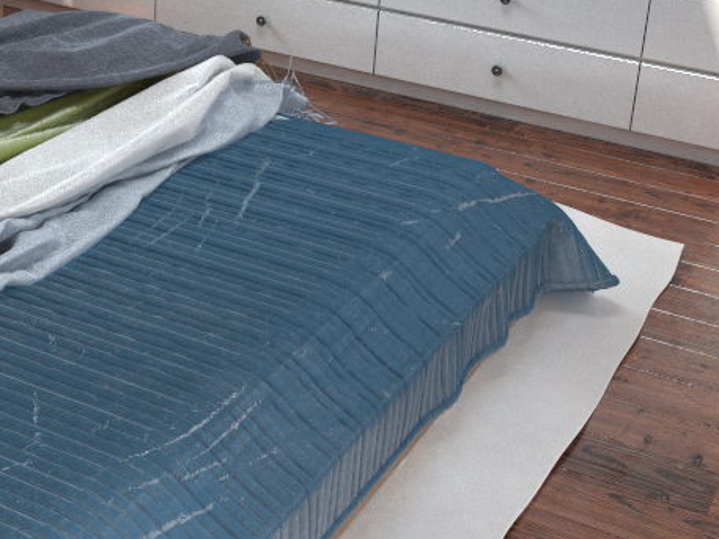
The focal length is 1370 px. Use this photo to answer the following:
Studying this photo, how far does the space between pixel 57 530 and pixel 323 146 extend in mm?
1338

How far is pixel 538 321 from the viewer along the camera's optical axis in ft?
9.41

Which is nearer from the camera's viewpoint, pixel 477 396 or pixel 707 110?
pixel 477 396

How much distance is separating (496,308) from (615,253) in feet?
2.17

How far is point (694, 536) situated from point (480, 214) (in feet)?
2.44

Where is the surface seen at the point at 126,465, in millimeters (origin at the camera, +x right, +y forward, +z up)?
(-307, 1829, -257)

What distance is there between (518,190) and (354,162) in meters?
0.34

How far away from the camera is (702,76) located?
3.65 meters

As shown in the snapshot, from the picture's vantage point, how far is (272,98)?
3013 millimetres

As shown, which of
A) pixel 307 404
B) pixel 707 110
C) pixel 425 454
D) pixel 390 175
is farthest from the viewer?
pixel 707 110

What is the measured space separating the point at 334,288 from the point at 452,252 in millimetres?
339

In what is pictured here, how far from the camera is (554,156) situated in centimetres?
374

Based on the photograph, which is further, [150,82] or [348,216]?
[150,82]

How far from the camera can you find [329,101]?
13.1ft

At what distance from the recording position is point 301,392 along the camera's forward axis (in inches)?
82.4

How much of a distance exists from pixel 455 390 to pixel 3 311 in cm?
80

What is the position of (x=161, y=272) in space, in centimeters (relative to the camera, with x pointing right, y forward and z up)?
(-33, 231, 0)

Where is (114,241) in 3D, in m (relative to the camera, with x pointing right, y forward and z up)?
(-0.43, 2.40, 0.05)

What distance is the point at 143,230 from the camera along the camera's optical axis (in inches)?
96.6

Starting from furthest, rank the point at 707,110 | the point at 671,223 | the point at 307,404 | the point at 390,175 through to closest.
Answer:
the point at 707,110, the point at 671,223, the point at 390,175, the point at 307,404

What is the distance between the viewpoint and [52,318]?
215 cm

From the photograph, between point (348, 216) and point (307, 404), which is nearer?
point (307, 404)

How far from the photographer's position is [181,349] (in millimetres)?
2096
